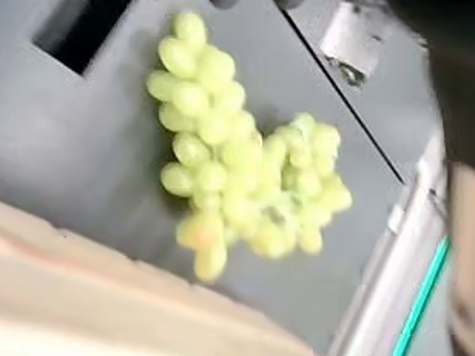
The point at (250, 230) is 0.055 metres above the table.
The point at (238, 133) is 0.049 metres above the table.
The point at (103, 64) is 0.000 metres above the table.
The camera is 0.254 metres above the table.
